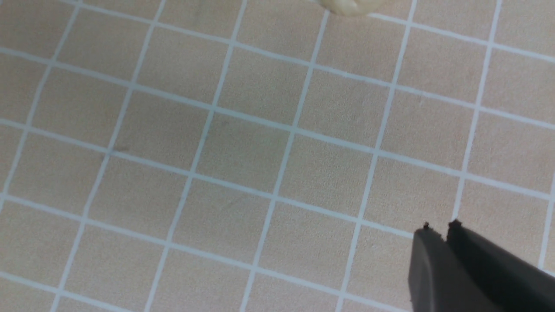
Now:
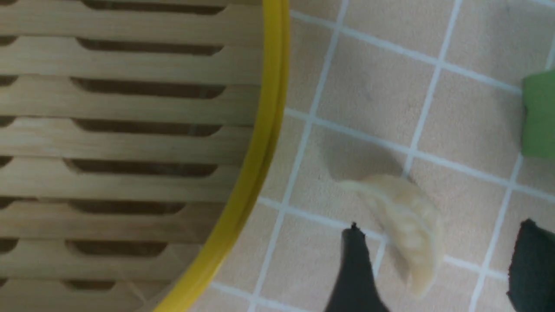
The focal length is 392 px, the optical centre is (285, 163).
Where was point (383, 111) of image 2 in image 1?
out of view
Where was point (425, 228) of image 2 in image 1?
out of view
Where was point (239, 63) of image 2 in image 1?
out of view
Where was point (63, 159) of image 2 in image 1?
out of view
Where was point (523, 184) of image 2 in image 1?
out of view
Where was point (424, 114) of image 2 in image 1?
out of view
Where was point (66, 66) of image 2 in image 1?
out of view
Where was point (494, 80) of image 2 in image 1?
out of view
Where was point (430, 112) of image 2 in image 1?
out of view
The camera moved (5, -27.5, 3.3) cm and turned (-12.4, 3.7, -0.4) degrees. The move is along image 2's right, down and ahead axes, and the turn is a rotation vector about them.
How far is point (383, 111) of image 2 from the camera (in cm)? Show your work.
Match in image 1: out of view, so can't triangulate
Depth ~ 17.5 cm
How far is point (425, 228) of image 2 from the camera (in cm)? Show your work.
Match in image 1: out of view, so can't triangulate
Depth ~ 17.7 cm
